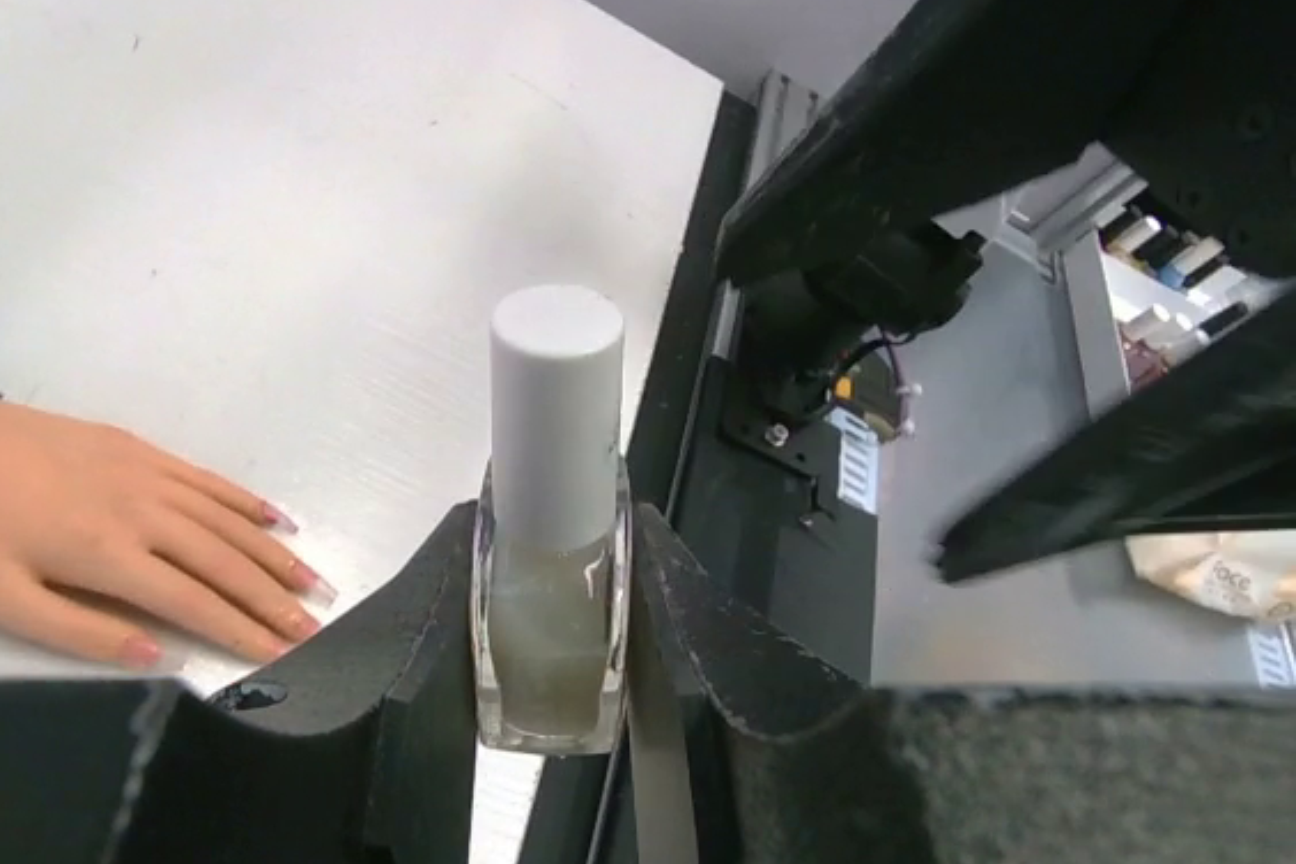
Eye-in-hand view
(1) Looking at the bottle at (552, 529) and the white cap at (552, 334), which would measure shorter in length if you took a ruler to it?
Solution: The white cap
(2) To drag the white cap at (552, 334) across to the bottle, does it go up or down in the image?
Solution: Down
